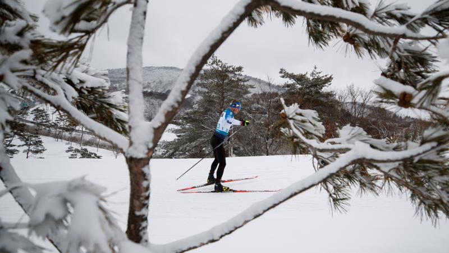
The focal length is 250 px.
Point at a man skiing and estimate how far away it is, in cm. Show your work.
Pixel: (219, 144)
Edge pixels: (215, 190), (233, 100)
Size in the image = sqrt((233 - 215)**2 + (190 - 100)**2) = 92 px
Actual size ~ 171.4 cm
Depth = focal length * actual size / size in the image = 250 * 171.4 / 92 = 465.8 cm
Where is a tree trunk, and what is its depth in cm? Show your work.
Pixel: (138, 198)
Edge pixels: (137, 242), (140, 158)
Size in the image = sqrt((140 - 137)**2 + (242 - 158)**2) = 84 px
Actual size ~ 51.4 cm
Depth = focal length * actual size / size in the image = 250 * 51.4 / 84 = 153.0 cm
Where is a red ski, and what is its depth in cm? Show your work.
Pixel: (234, 191)
Edge pixels: (181, 192), (280, 189)
Size in the image = sqrt((280 - 181)**2 + (192 - 189)**2) = 99 px
Actual size ~ 183.6 cm
Depth = focal length * actual size / size in the image = 250 * 183.6 / 99 = 463.6 cm
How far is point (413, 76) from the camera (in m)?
1.615
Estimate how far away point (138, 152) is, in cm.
146.4
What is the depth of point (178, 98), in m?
1.479
